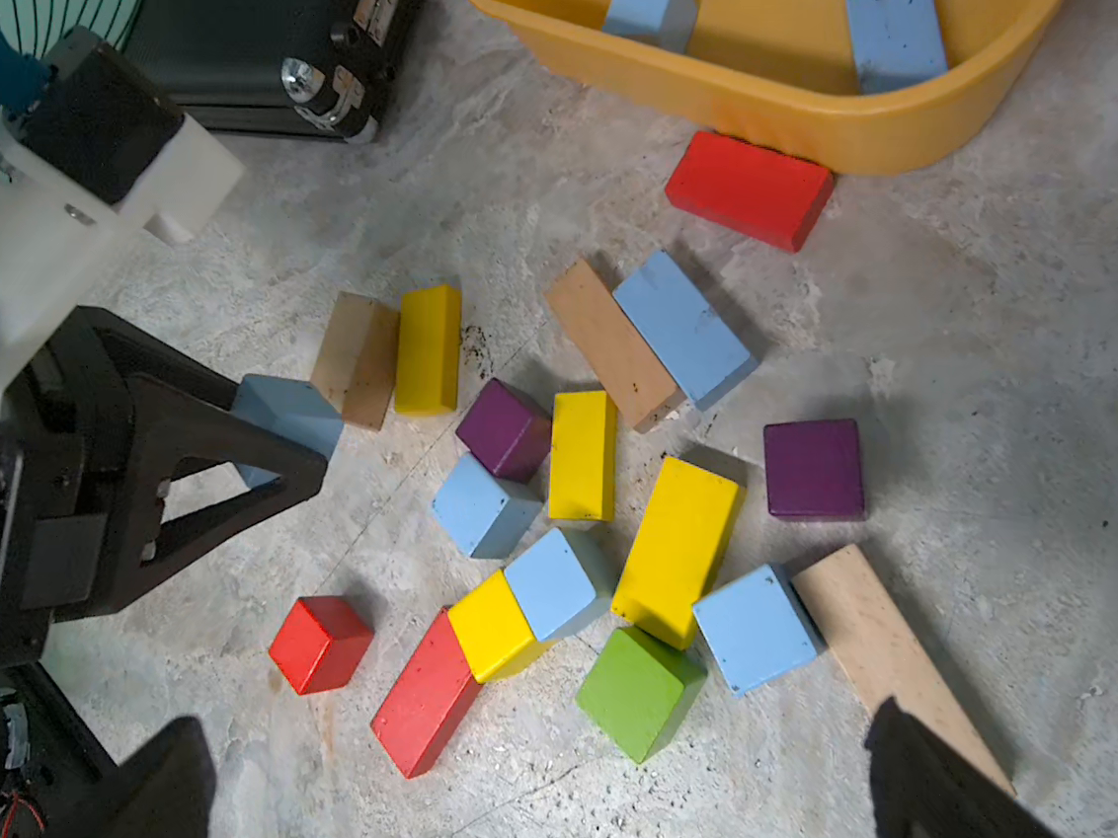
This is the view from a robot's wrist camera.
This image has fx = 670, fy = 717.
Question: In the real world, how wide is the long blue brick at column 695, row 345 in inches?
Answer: 1.1in.

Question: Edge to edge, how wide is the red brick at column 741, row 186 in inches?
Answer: 1.3in.

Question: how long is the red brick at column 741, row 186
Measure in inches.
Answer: 2.4in.

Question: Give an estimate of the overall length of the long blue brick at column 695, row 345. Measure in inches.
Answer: 2.4in.

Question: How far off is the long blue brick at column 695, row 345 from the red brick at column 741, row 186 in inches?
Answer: 2.5in.

